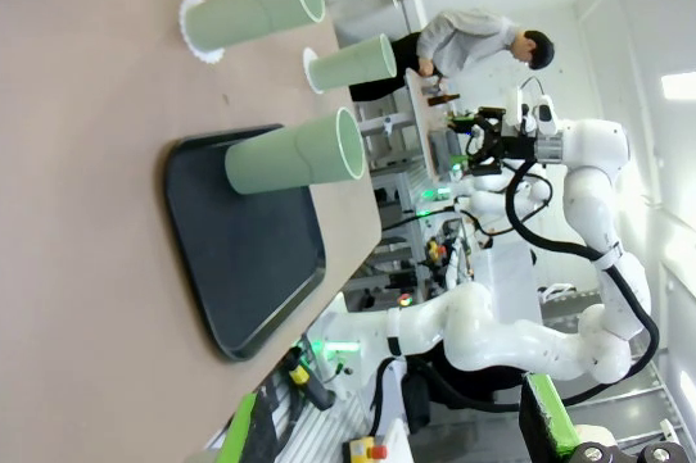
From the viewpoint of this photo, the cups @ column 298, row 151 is 0.522 m away.
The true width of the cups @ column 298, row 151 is 0.073 m.
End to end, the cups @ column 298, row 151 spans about 0.176 m.
